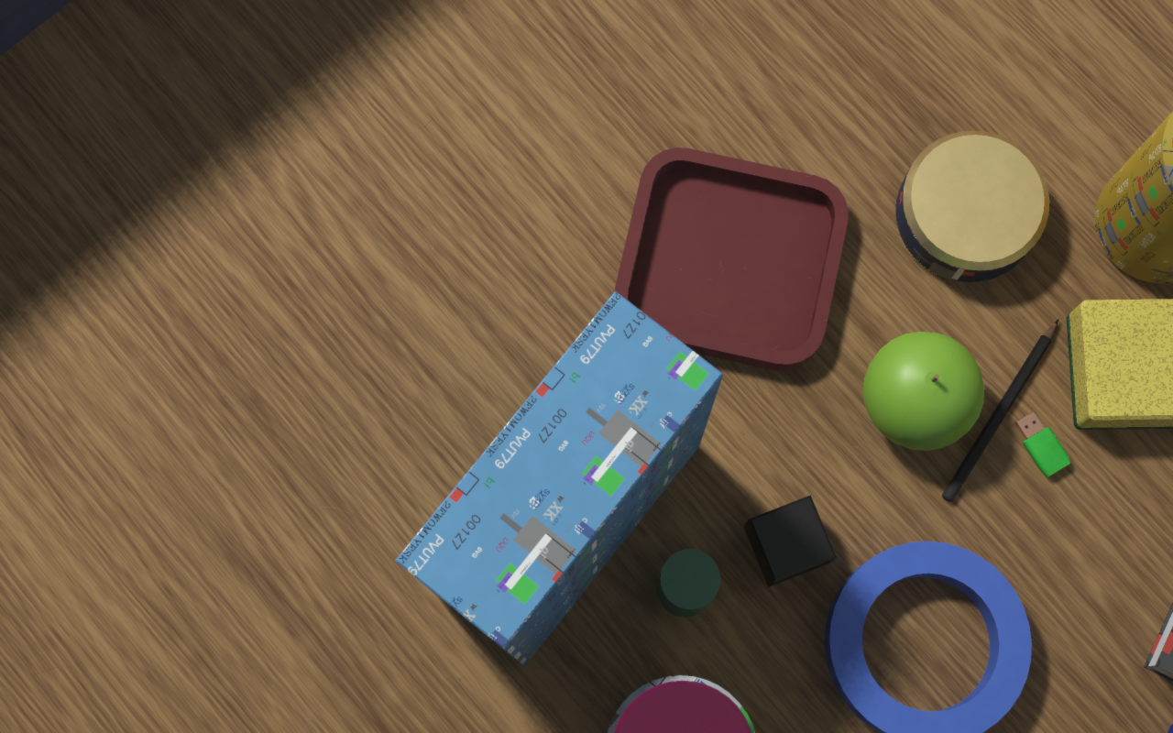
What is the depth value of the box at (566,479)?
798 mm
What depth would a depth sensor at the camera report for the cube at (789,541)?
962 mm
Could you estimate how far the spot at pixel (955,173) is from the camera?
1008 mm
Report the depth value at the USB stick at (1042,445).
1002 mm
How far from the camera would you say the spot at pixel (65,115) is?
1058 mm
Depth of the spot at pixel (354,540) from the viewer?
1002 mm
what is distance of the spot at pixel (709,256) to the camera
1032 mm
